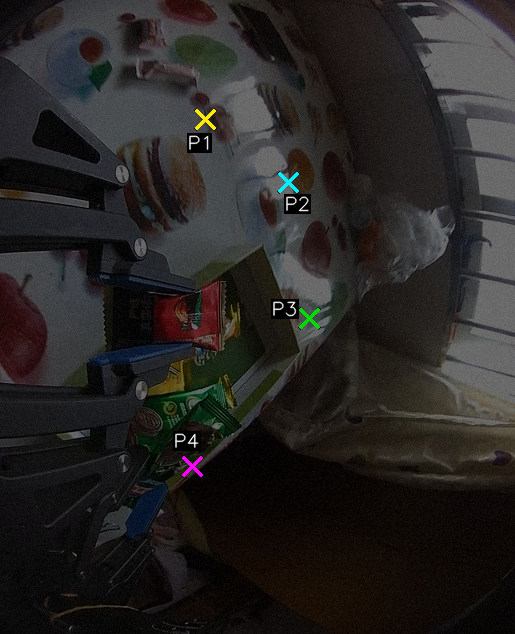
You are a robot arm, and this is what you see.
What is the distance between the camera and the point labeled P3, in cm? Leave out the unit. 36.0
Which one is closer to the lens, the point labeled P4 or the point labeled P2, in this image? point labeled P4
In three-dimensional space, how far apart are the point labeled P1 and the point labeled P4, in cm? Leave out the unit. 35.7
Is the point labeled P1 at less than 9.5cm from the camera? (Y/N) N
